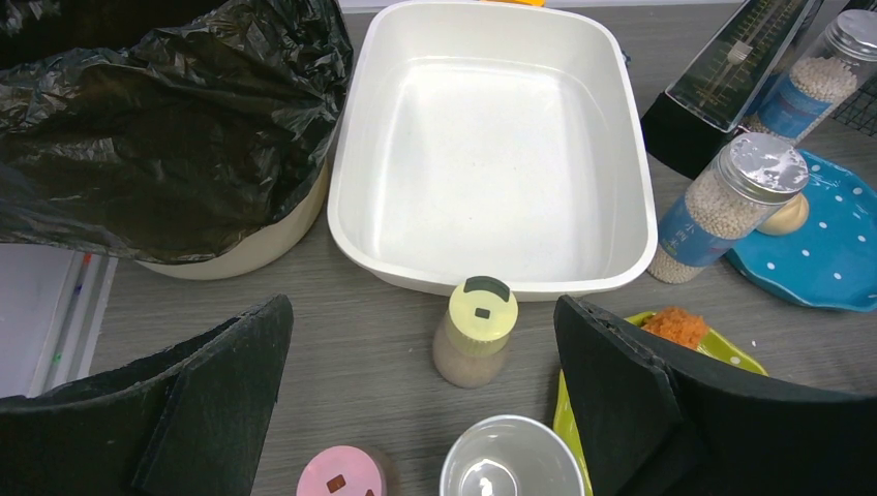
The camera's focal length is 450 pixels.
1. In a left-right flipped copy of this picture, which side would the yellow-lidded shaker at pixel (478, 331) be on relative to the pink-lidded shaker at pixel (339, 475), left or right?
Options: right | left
left
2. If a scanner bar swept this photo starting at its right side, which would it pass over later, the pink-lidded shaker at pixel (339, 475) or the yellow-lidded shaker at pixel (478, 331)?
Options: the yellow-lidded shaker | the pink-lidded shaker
the pink-lidded shaker
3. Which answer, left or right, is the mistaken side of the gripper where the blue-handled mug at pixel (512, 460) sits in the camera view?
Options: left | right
left
